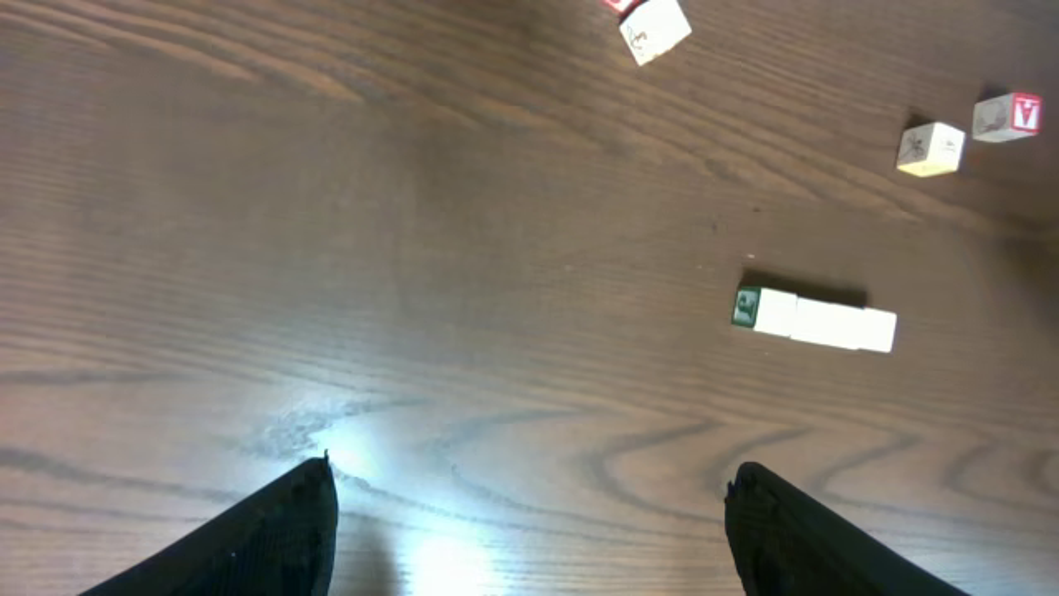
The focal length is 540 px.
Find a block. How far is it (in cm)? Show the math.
Location: (1010, 115)
Edge pixels: (1008, 95), (1008, 139)
Size in the image = 139 − 95 = 44 px
Physical size ≈ 3.5 cm
Distance = focal length × physical size / size in the image = 540 × 3.5 / 44 = 43.0 cm
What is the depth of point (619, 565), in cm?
39.2
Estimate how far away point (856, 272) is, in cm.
43.0
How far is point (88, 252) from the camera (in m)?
0.30
